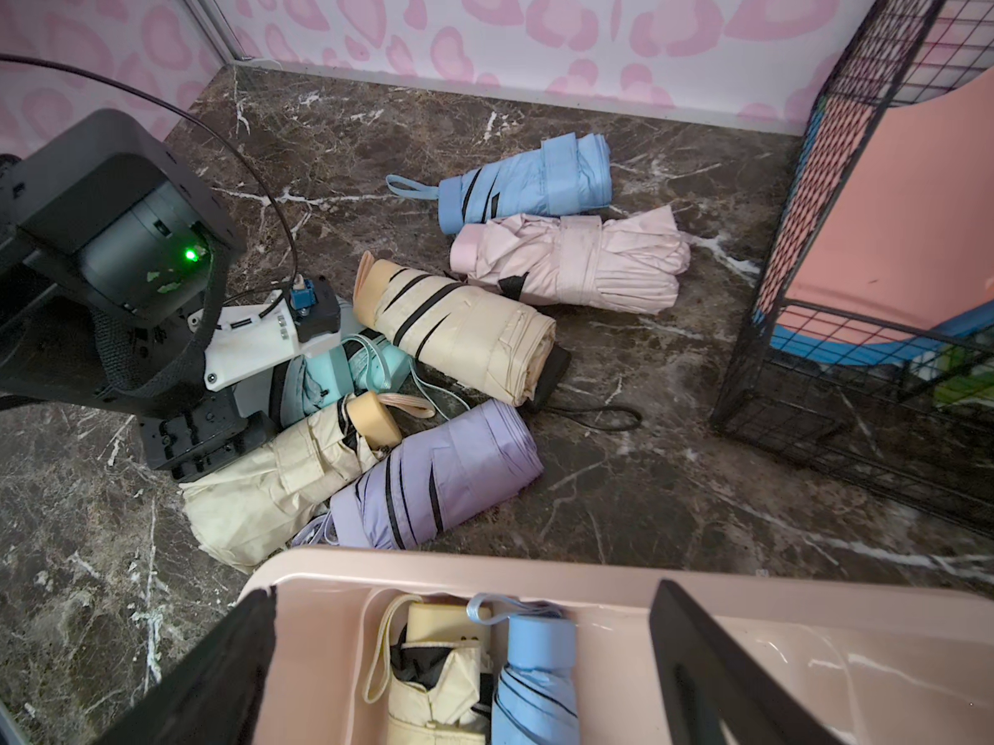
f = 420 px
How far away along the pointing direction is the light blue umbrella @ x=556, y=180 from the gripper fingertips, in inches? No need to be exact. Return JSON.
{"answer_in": 13}
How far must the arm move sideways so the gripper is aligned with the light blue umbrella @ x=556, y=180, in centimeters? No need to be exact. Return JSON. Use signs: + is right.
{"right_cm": 9}
